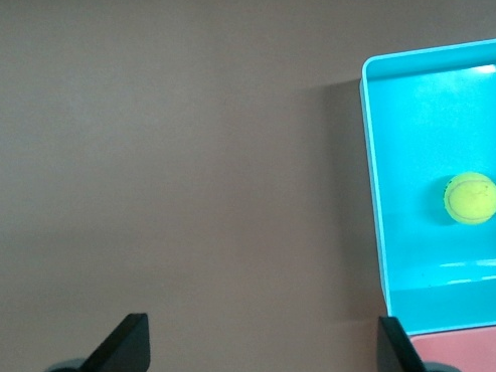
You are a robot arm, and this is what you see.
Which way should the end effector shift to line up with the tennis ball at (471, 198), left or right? right
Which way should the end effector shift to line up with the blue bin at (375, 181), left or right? right
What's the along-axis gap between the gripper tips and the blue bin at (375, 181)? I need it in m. 0.276
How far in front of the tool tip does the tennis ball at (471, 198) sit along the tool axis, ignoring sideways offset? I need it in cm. 30.3
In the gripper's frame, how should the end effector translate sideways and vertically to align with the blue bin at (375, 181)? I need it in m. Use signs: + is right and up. [0.107, 0.030]
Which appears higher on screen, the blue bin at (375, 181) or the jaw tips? the blue bin at (375, 181)
